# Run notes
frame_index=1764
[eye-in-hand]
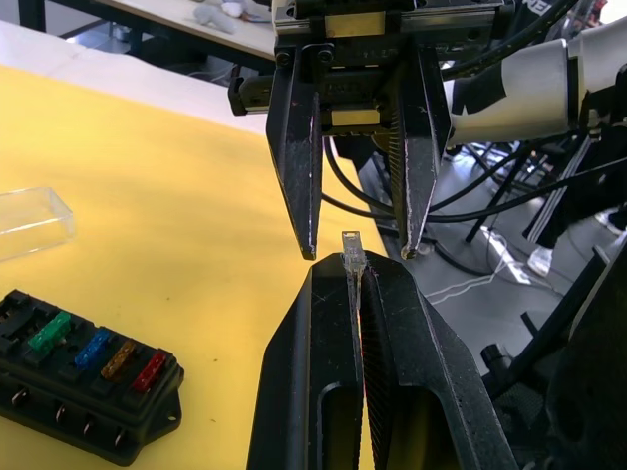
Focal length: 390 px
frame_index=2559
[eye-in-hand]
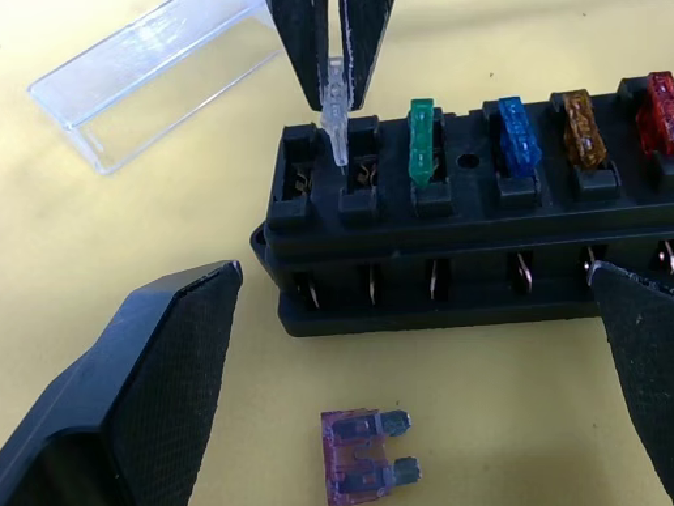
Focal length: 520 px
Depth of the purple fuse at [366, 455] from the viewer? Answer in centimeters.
around 10.5 centimetres
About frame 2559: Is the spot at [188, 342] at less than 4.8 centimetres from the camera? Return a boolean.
false
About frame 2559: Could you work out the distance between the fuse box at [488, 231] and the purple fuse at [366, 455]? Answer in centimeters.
around 5.1 centimetres
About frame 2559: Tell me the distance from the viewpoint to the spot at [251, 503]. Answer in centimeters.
around 10.8 centimetres
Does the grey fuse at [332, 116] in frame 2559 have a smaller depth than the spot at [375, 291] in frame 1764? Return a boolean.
false
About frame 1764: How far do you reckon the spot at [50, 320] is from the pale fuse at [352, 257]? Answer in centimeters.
around 16.9 centimetres
